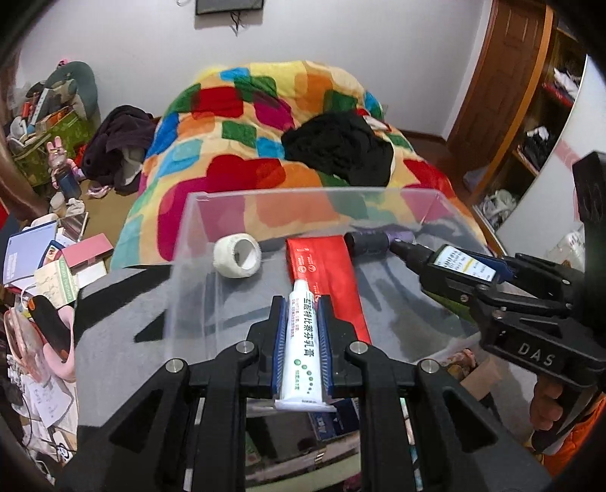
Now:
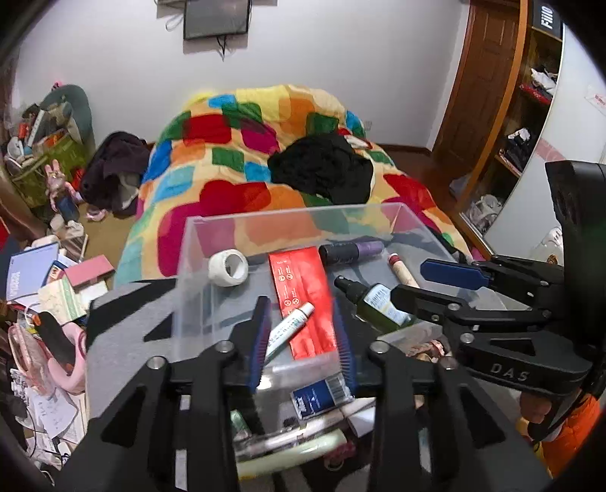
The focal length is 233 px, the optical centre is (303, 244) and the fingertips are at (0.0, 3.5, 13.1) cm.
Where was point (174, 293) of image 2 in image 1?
[171, 282]
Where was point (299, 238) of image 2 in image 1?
[316, 222]
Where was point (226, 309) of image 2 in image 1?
[233, 304]
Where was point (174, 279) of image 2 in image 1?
[170, 266]
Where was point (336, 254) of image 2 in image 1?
[365, 244]
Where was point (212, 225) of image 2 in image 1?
[219, 203]
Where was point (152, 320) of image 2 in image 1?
[145, 314]
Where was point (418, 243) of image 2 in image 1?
[449, 236]
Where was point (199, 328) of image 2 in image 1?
[199, 326]
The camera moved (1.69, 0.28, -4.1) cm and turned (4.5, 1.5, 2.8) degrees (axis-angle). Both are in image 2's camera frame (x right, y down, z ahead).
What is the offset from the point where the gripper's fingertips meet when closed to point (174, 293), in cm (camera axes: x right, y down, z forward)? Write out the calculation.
In image 1: (171, 282)
Lens distortion: too large to triangulate
Estimated depth ≈ 23.0 cm
Right of the camera ≈ -14.5 cm
Down from the camera ≈ 5.5 cm
From the fingertips = (right, down, depth) - fingertips = (-14.5, 5.5, 23.0) - (0.0, 3.5, 13.1) = (-14.5, 2.0, 9.9) cm
Between the fingers? no
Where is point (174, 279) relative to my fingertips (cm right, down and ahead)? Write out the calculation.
In image 1: (170, 266)
Lens distortion: too large to triangulate
Estimated depth ≈ 25.0 cm
Right of the camera ≈ -15.7 cm
Down from the camera ≈ 4.3 cm
From the fingertips = (right, down, depth) - fingertips = (-15.7, 4.3, 25.0) - (0.0, 3.5, 13.1) = (-15.7, 0.8, 11.9) cm
Between the fingers? no
